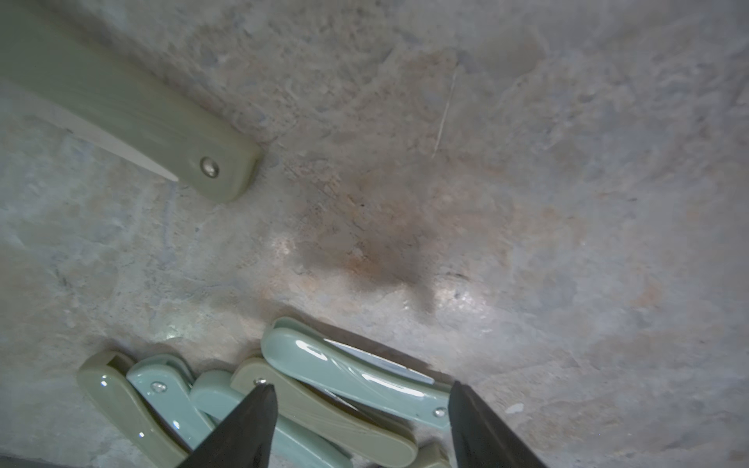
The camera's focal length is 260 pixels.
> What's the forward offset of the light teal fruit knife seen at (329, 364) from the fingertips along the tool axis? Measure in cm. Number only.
1.2
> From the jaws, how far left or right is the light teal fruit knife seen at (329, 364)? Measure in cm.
left 1.5
